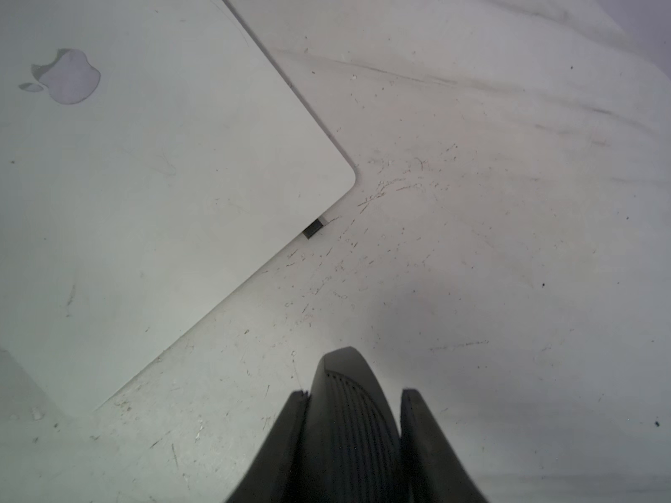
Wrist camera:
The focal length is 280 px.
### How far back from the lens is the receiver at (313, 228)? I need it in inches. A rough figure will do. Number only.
8

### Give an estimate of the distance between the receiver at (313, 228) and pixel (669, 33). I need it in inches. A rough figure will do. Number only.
19

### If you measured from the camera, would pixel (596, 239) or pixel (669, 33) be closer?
pixel (596, 239)

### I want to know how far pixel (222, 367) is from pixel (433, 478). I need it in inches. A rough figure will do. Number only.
6

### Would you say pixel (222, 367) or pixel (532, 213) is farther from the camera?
pixel (532, 213)

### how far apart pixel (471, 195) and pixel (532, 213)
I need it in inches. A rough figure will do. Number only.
3

